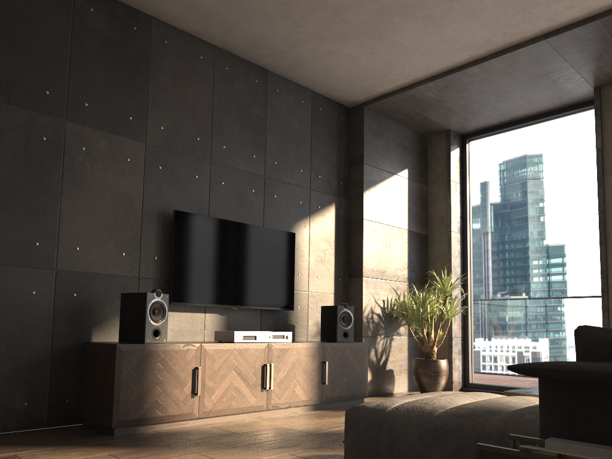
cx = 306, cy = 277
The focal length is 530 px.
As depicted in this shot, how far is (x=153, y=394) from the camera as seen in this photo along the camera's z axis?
3344mm

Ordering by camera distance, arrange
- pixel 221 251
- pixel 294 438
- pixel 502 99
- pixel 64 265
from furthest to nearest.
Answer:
pixel 502 99
pixel 221 251
pixel 64 265
pixel 294 438

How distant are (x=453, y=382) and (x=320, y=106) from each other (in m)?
3.29

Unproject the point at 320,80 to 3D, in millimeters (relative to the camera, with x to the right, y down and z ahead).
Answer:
(136, -1904, 5104)

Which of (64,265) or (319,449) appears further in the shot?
(64,265)

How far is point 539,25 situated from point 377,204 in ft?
7.18

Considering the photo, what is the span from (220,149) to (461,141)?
3217 mm

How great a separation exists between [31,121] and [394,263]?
12.2ft

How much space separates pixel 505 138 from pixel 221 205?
3.46 meters

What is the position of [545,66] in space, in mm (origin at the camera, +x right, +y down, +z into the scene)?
(2117, -1864, 4657)

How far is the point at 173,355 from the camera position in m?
3.46

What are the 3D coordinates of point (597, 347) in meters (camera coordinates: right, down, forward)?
(0.86, 0.21, 1.55)

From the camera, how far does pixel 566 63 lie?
459 cm

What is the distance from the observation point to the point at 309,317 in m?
5.09

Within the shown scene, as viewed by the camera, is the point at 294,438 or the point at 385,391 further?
the point at 385,391

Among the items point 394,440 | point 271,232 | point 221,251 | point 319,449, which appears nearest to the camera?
point 394,440

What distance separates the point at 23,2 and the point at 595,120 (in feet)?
15.9

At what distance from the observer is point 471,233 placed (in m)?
6.16

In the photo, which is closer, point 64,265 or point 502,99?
point 64,265

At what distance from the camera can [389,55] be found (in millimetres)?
4608

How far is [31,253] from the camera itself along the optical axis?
338 cm

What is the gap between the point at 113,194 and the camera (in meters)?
3.78

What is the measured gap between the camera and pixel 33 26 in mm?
3469
